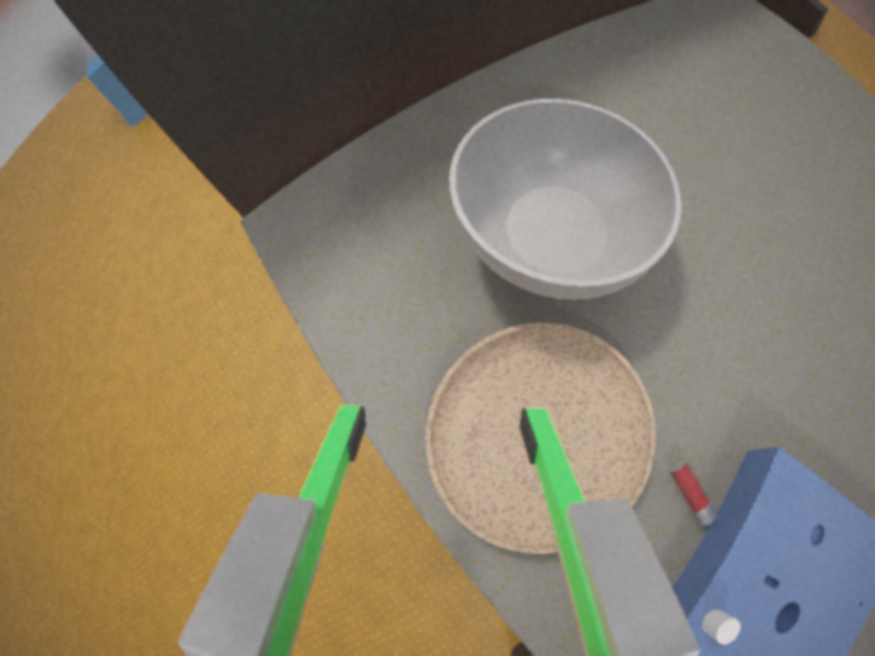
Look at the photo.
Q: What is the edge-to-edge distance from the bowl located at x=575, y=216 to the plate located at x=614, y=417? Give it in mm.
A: 20 millimetres
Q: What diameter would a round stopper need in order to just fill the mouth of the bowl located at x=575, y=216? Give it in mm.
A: 154 millimetres
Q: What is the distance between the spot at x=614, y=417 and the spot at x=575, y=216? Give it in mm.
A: 163 millimetres
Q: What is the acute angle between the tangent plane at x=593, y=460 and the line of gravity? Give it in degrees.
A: 90°
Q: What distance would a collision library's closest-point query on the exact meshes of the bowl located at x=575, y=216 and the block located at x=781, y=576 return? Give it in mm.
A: 156 millimetres
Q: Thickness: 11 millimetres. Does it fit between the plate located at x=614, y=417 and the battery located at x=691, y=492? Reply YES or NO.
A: YES
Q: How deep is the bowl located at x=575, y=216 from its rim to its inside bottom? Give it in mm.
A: 66 millimetres
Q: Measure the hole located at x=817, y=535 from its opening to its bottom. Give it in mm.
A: 6 millimetres
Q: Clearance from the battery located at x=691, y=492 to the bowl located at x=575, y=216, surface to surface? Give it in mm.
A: 131 millimetres
